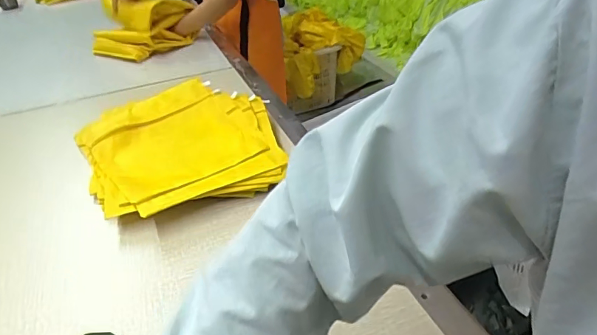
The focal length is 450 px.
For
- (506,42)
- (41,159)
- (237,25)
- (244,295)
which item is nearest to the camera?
(506,42)

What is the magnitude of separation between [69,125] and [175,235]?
55.1 cm

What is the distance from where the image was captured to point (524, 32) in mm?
201

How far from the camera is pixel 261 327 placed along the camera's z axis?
311 millimetres

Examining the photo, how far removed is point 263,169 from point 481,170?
0.58 m

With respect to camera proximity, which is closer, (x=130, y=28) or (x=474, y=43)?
(x=474, y=43)

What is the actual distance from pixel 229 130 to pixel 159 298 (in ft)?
1.27

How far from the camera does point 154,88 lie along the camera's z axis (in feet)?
3.99

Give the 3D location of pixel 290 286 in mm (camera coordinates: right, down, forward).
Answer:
(-5, 84, 316)

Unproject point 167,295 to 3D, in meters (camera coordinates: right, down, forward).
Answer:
(-0.180, 0.176, 0.611)

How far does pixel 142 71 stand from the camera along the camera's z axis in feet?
4.73

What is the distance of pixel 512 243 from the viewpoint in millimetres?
241

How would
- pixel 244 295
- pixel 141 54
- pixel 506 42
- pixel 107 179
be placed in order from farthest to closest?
pixel 141 54 > pixel 107 179 > pixel 244 295 > pixel 506 42

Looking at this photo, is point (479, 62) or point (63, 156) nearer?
point (479, 62)

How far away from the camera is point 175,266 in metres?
0.66

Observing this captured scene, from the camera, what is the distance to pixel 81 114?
1128 mm

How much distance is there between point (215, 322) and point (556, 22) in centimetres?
26.4

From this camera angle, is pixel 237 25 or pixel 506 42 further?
pixel 237 25

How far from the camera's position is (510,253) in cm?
24.7

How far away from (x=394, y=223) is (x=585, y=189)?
0.402ft

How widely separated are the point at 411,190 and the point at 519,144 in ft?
0.24

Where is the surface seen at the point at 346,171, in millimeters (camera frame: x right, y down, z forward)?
(31, 3, 291)

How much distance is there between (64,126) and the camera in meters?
1.06
